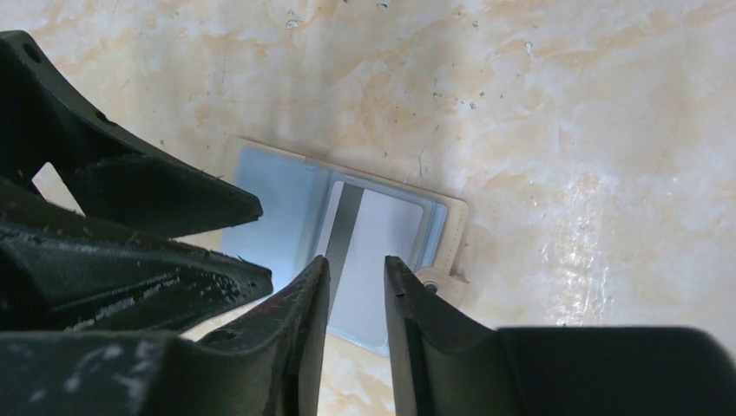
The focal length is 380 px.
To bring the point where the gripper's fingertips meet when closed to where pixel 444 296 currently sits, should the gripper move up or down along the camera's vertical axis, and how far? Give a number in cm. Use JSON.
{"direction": "down", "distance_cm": 2.9}

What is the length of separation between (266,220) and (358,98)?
0.097 metres

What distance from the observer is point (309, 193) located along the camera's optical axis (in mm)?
235

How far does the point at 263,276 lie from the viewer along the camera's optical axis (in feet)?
0.493

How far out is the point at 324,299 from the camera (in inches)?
4.74

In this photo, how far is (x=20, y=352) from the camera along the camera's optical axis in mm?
32

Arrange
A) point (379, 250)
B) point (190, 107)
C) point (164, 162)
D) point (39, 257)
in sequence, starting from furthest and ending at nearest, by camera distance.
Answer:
point (190, 107) → point (379, 250) → point (164, 162) → point (39, 257)

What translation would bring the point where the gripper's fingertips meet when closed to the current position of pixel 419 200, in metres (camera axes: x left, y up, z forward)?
(-0.033, 0.026, 0.066)

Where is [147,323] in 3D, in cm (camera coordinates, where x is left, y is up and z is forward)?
(8.1, -4.2, 13.6)

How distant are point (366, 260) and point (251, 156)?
0.333 feet

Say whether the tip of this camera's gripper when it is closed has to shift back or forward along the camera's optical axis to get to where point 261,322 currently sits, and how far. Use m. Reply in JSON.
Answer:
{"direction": "back", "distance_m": 0.067}

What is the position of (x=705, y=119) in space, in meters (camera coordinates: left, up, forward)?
(-0.157, 0.043, 0.173)

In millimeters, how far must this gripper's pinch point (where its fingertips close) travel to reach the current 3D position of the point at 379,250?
76

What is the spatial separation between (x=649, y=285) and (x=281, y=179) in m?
0.210

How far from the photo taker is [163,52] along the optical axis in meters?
0.261

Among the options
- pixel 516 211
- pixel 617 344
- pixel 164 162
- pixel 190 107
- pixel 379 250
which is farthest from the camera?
pixel 190 107

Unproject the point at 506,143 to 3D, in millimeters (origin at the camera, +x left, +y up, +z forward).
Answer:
(-73, 36, 199)

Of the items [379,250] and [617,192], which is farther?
[379,250]

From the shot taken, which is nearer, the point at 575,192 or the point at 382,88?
the point at 575,192

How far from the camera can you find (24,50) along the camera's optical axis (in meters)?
0.142

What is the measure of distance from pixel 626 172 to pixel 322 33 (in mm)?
183

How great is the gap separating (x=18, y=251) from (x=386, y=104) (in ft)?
0.567

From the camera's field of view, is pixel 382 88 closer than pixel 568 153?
No

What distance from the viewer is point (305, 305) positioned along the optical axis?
9.3 centimetres

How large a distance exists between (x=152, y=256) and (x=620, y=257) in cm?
20.8

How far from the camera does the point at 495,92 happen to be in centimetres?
19.9

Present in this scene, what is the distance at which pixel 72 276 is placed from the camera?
0.385 ft
